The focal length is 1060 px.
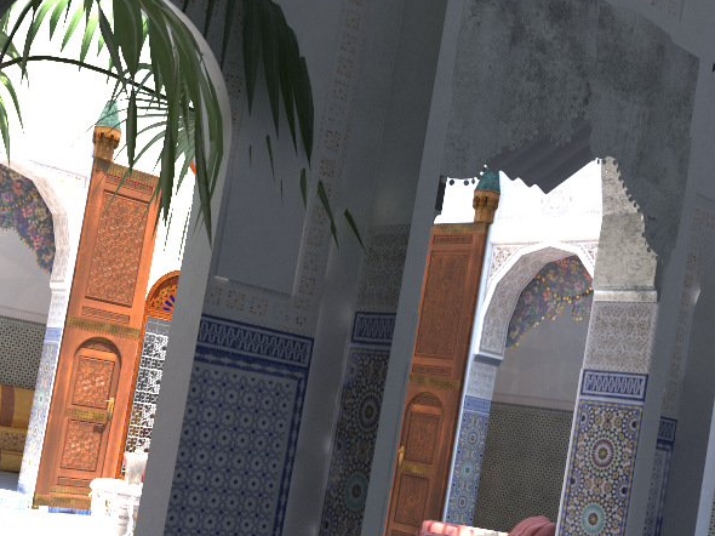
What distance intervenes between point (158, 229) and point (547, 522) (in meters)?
4.18

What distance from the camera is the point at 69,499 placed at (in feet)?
24.2

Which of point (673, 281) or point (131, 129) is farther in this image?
point (673, 281)

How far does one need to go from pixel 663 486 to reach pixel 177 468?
2178 mm

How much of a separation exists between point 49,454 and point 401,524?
2.55 m

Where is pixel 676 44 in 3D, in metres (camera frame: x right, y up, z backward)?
(1.07, 0.75, -3.69)

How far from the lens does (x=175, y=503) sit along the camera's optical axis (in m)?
2.78

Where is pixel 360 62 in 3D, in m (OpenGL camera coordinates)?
(0.01, 0.60, -3.19)

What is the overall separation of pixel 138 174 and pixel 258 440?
512 centimetres

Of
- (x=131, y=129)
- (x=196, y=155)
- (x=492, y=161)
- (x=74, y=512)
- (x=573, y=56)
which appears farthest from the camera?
(x=74, y=512)

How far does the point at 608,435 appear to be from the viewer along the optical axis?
12.1 feet

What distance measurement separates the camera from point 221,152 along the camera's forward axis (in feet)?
7.97

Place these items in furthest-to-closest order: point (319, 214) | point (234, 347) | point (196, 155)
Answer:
point (319, 214), point (234, 347), point (196, 155)

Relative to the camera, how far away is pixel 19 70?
23.9 feet

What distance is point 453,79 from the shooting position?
9.95ft

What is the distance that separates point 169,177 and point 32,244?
227 inches

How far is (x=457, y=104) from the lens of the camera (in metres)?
3.04

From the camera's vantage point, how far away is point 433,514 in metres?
7.32

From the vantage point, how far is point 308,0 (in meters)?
3.07

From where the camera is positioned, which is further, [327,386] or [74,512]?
[74,512]

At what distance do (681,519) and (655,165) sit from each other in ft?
4.62

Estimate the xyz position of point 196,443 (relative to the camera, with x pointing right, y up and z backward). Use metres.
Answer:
(-0.43, -0.47, -2.82)

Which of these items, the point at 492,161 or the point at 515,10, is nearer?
the point at 515,10
